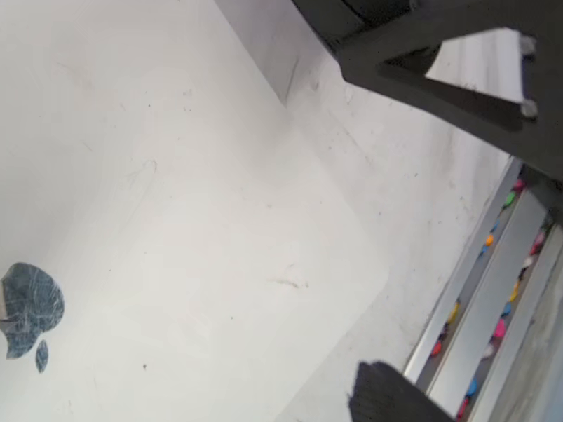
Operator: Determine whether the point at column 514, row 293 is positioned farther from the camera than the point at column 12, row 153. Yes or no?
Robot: Yes
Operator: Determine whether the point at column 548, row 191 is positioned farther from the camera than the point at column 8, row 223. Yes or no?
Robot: Yes
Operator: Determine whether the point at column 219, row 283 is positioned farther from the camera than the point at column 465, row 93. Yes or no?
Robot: Yes
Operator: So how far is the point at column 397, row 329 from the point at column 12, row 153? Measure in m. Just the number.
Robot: 0.221
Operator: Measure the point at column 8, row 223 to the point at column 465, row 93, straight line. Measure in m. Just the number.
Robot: 0.177
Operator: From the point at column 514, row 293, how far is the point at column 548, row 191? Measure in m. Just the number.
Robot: 0.069
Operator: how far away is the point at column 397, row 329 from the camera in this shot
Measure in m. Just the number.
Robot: 0.299
